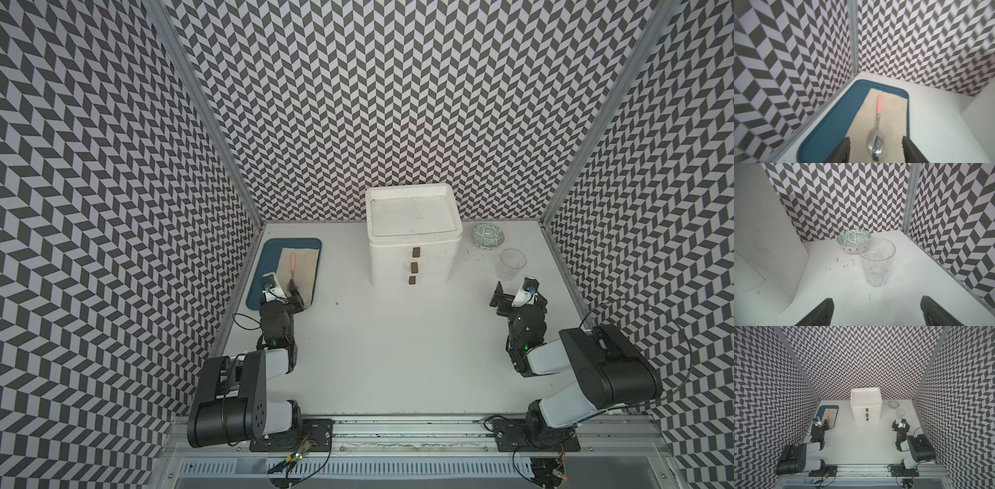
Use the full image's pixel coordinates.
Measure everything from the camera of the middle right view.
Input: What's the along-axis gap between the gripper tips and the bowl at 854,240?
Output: roughly 30.2 centimeters
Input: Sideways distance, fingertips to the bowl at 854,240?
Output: 6.7 centimeters to the left
